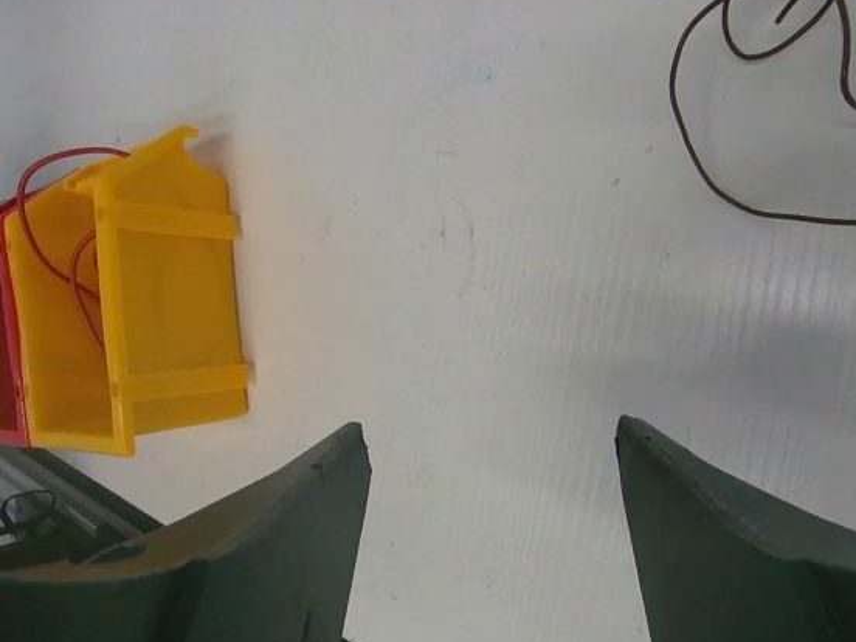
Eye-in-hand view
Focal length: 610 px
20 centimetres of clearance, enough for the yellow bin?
Yes.
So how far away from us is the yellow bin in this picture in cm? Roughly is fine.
33 centimetres.
